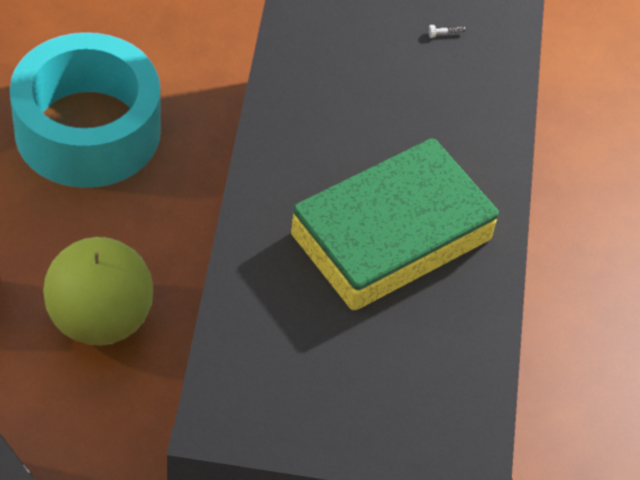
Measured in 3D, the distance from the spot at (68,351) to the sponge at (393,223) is 33 centimeters.
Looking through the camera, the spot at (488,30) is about 96 centimeters away.
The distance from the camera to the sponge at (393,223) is 84 centimeters.
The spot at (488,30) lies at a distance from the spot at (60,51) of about 36 centimeters.
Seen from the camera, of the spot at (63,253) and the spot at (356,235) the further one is the spot at (63,253).
